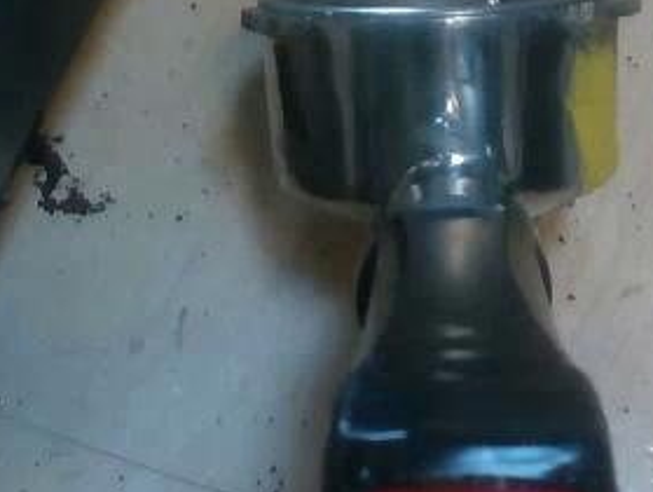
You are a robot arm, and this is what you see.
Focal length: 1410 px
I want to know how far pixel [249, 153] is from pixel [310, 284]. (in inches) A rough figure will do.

1 in.

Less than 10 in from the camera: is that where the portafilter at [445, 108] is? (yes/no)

Yes.

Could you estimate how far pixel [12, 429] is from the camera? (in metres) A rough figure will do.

0.25 m.

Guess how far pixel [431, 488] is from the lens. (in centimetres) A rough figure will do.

13 cm.

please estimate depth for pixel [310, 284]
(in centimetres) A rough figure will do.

26 cm.

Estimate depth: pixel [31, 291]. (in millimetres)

262 mm.

